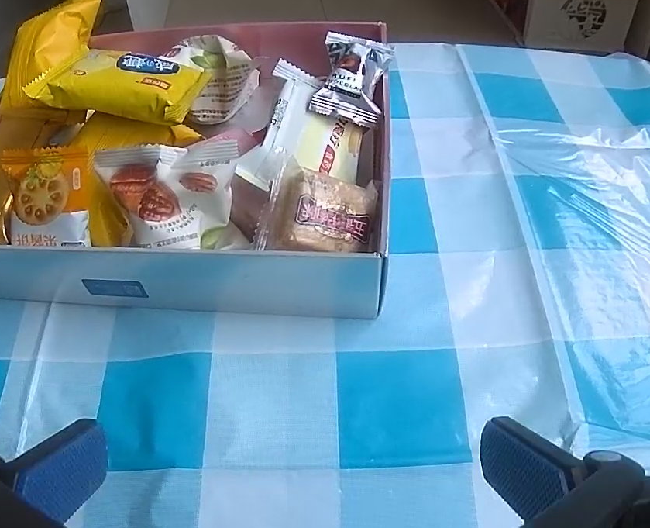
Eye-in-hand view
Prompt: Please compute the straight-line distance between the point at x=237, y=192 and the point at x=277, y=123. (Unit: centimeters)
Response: Roughly 4.4 centimeters in a straight line.

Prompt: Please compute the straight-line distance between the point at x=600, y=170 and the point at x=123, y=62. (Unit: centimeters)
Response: Roughly 29.0 centimeters in a straight line.

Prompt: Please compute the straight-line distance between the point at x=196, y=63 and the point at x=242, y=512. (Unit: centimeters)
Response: Roughly 24.4 centimeters in a straight line.

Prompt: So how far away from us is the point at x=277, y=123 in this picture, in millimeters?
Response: I'd say 277 millimeters.

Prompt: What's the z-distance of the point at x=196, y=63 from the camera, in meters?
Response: Somewhere near 0.318 meters.

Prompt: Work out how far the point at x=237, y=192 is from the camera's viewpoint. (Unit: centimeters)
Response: Maybe 26.0 centimeters.

